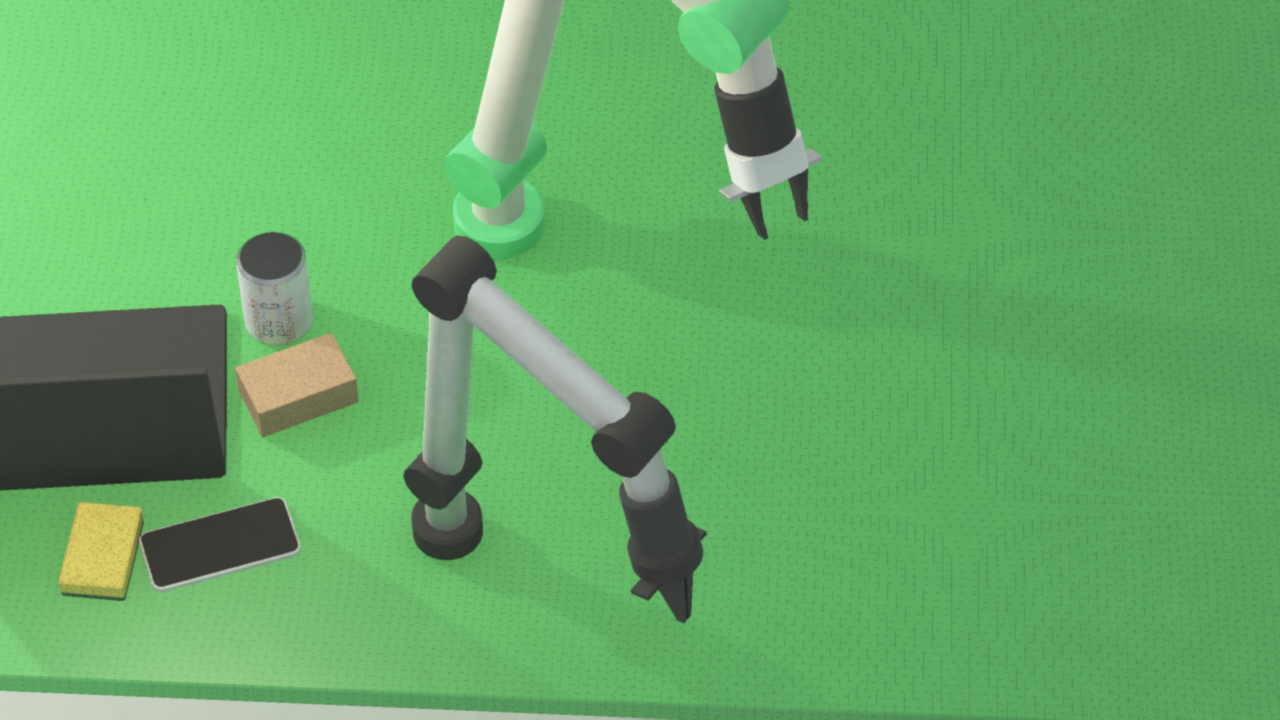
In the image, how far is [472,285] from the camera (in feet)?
11.313

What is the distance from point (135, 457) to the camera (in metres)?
3.822

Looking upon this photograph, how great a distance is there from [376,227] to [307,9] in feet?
1.129

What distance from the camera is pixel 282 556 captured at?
3.802 meters

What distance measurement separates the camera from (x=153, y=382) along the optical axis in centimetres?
369.5

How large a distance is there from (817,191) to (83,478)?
87.7 centimetres

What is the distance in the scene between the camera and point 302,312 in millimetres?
3956

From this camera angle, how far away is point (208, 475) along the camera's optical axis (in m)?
3.864

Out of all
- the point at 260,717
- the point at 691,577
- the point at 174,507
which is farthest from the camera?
the point at 260,717

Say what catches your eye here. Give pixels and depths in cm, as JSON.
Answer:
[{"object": "sponge", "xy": [101, 551], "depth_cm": 378.5}, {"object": "can", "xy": [275, 288], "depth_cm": 390.1}]

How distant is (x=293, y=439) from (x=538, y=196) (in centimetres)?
40.0

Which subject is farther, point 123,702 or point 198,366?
point 123,702

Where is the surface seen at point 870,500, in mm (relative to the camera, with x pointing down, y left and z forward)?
(146, -240, 3850)

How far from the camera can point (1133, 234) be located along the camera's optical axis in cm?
407.1

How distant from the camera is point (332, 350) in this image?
12.871 ft

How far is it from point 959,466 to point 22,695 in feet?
4.845

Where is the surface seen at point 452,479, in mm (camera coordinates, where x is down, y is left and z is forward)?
(120, 188, 3712)
